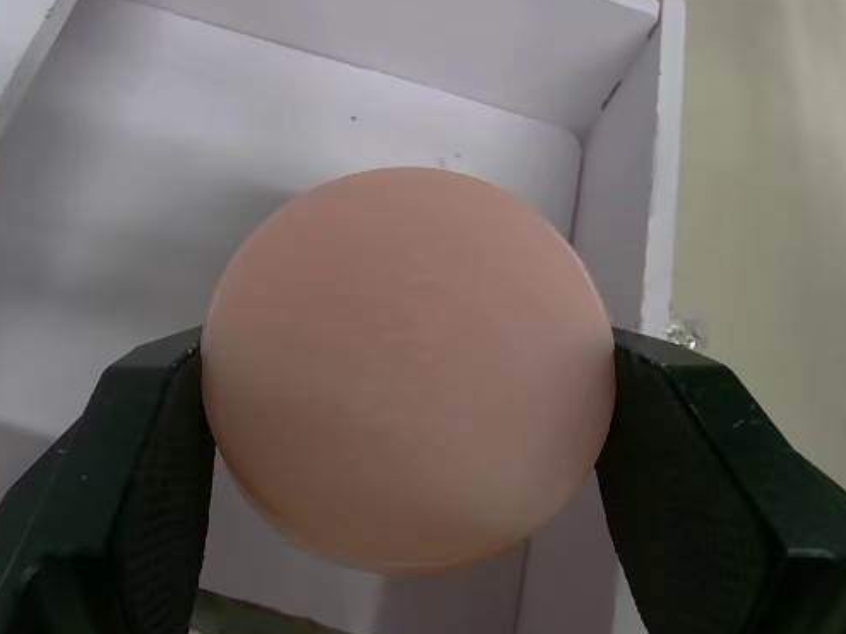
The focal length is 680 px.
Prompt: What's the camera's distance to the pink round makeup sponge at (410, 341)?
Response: 8.8cm

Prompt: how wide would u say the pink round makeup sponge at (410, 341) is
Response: 5.4cm

